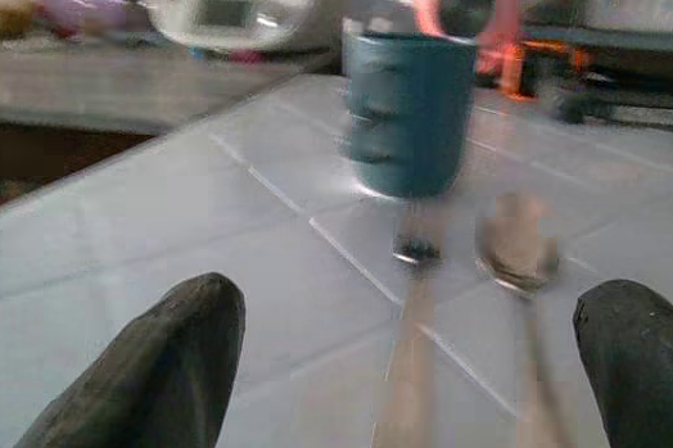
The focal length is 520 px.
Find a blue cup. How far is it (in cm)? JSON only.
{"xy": [411, 80], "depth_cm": 28.2}
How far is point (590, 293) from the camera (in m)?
0.099
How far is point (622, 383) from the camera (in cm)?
8.3
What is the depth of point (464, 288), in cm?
22.9
